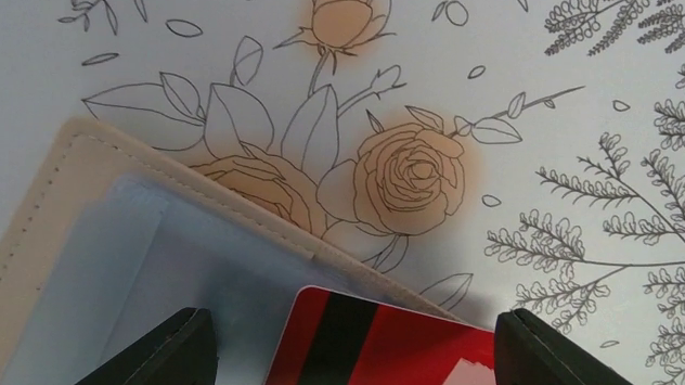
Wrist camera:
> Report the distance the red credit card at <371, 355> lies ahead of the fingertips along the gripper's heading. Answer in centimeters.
Approximately 0.9 cm.
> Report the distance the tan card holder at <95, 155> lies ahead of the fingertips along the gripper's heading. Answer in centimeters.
Approximately 2.0 cm.
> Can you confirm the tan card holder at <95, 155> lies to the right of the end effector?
no
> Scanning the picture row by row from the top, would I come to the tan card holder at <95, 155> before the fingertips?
Yes.
